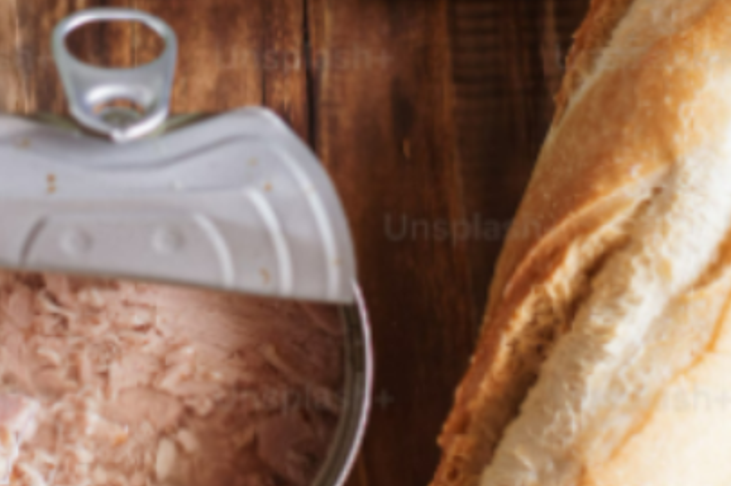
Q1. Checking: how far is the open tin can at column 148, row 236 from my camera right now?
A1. I'd estimate 34.0 cm.

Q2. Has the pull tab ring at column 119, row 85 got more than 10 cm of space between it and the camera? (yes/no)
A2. Yes.

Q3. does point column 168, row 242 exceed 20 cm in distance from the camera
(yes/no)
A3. Yes.

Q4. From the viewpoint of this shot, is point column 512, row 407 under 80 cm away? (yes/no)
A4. Yes.

